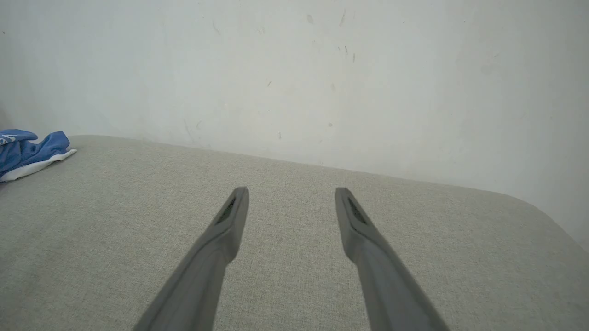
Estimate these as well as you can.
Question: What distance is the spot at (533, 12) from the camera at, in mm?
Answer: 363

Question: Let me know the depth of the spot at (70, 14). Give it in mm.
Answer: 511

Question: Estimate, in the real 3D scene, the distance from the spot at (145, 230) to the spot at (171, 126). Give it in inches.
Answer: 17.4

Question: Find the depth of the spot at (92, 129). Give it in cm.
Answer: 70.1

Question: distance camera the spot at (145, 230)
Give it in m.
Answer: 0.274

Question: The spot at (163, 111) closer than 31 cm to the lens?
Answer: No.

